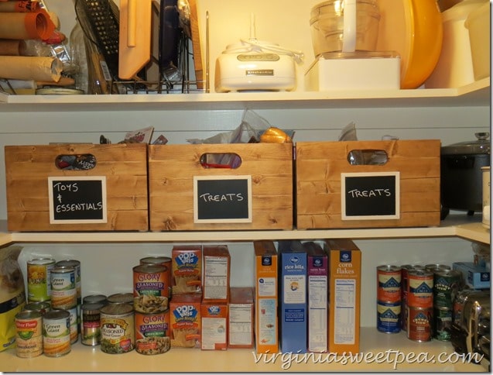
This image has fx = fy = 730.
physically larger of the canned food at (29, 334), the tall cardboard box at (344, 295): the tall cardboard box
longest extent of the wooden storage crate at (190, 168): 0.3 m
